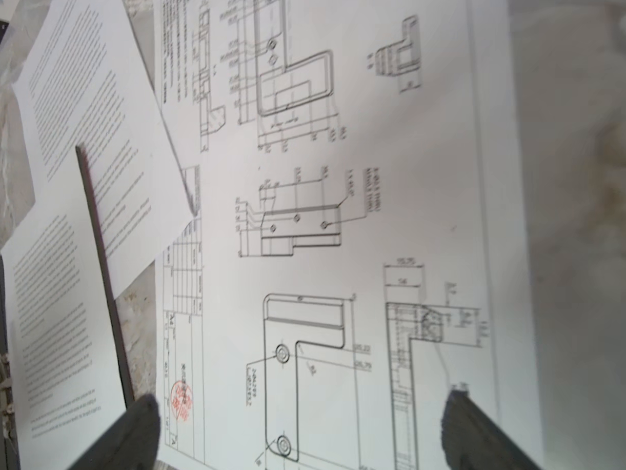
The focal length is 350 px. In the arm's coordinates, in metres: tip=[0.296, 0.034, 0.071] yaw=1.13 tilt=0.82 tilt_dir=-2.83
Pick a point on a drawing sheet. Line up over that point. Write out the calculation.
Drawing sheet: pixel (345, 294)
Spot straight below the gripper: (381, 356)
Offset right in the picture ≈ -0.016 m
Offset up in the picture ≈ 0.022 m
Picture right, in the arm's axes = (cos(yaw), sin(yaw)) = (cos(1.13), sin(1.13)) = (0.427, 0.904)
Picture up, in the arm's axes = (-sin(yaw), cos(yaw)) = (-0.904, 0.427)
Move = offset right × picture right + offset up × picture up = -0.016 × (0.427, 0.904) + 0.022 × (-0.904, 0.427) = (-0.027, -0.005) m
New position = tip + move = (0.296, 0.034) + (-0.027, -0.005) = (0.269, 0.029) m
Length of the move = √((-0.027)² + (-0.005)²) = 0.027 m
Lined up before moving (within 0.02 m)? 0.027 ≥ 0.02, so no
